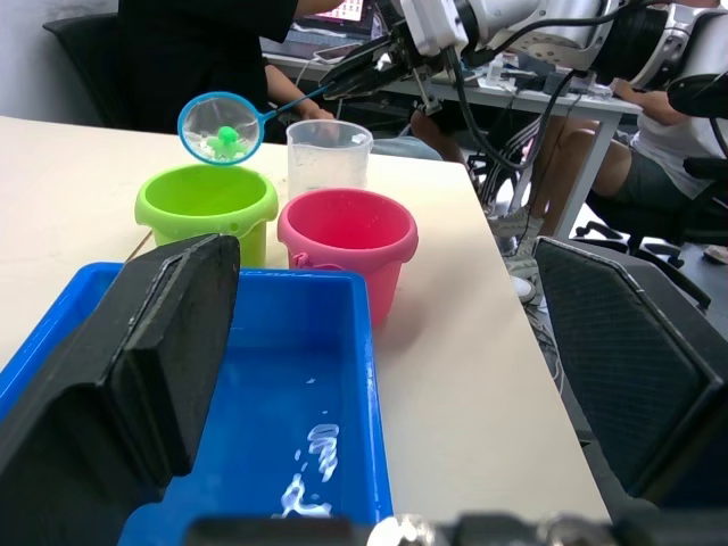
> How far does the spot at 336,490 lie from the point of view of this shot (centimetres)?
About 23.9 centimetres.
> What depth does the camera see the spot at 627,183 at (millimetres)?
About 1246 millimetres.
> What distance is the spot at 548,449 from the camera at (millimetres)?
About 282 millimetres.
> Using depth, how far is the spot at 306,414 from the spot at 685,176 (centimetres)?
About 136.7 centimetres.
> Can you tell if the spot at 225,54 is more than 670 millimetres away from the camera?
Yes.
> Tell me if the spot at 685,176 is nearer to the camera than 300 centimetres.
Yes.
